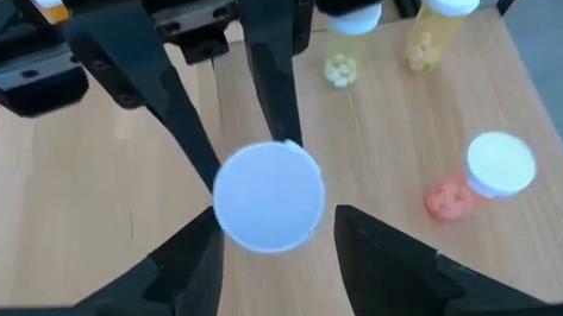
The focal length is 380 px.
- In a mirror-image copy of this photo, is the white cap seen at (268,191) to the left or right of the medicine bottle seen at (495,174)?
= right
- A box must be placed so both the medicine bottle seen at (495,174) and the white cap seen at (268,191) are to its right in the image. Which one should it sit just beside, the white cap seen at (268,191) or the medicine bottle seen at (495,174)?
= the white cap
